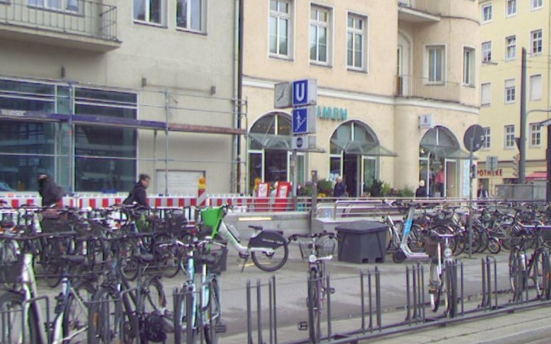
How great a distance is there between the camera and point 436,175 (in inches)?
1397

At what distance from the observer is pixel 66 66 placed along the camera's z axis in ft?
67.2

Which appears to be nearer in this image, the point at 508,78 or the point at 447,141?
the point at 447,141

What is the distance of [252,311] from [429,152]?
22.9 meters

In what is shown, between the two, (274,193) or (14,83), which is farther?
(274,193)

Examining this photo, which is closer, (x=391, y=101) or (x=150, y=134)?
(x=150, y=134)

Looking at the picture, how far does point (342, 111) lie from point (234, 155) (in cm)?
548

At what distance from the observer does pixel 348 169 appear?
29.9 meters

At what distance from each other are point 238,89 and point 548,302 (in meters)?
16.6

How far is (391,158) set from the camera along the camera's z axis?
29.4 m

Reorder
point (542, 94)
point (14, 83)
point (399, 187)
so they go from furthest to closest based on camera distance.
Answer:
point (542, 94), point (399, 187), point (14, 83)

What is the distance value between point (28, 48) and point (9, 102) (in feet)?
5.35

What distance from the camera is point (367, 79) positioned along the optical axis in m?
28.5

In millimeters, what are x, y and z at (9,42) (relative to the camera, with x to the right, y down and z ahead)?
(-7287, -3414, 19511)

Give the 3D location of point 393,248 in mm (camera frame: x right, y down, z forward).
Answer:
(2676, 1698, 15871)

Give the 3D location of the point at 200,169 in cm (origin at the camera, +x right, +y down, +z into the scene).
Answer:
(-248, -7, 2334)

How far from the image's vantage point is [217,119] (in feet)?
78.4

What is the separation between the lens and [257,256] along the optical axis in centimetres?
1212

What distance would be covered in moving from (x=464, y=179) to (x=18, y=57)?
65.4ft

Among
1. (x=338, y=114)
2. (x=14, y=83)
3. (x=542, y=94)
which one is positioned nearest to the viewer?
(x=14, y=83)

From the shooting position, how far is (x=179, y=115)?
75.2 ft

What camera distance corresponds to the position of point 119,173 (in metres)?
20.8

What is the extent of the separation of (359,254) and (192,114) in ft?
35.7
